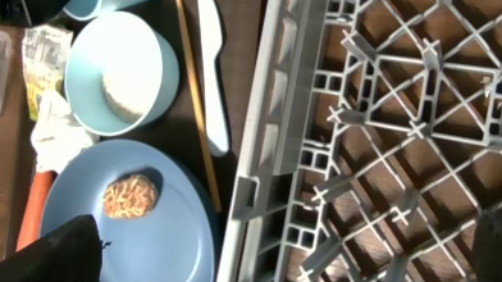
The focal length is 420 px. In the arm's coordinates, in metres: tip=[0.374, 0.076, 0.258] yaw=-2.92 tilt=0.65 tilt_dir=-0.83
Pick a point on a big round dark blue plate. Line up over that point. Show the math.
Big round dark blue plate: pixel (159, 251)
Going straight down, the gripper lands at: (403, 176)
Gap right in the picture ≈ -0.240 m
Gap up in the picture ≈ -0.082 m
Picture right, in the arm's axes = (cos(yaw), sin(yaw)) = (cos(-2.92), sin(-2.92)) = (-0.976, -0.220)
Picture up, in the arm's axes = (-sin(yaw), cos(yaw)) = (0.220, -0.976)
Move = gap right × picture right + gap up × picture up = -0.240 × (-0.976, -0.220) + (-0.082) × (0.220, -0.976) = (0.216, 0.133) m
Goal = tip + move = (0.374, 0.076) + (0.216, 0.133) = (0.590, 0.209) m
Distance to move = √(0.216² + 0.133²) = 0.254 m
Already lined up (within 0.02 m)? 0.254 ≥ 0.02, so no
